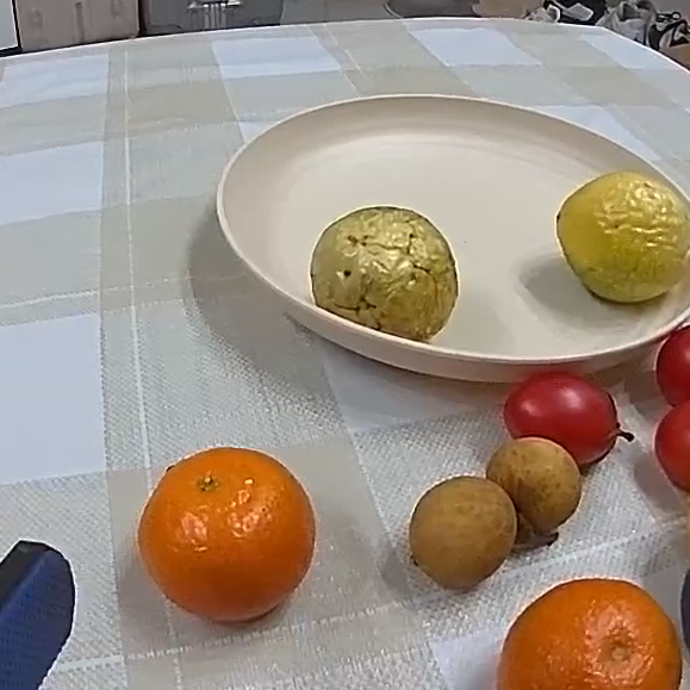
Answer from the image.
Does the small brown fruit at (x=464, y=523) fit in 5 centimeters of space side to side? True or false? -> True
How far apart are the orange at (x=589, y=663) and the small brown fruit at (x=464, y=523) in real space, point to point? In centimetres, please. -> ~5.6 centimeters
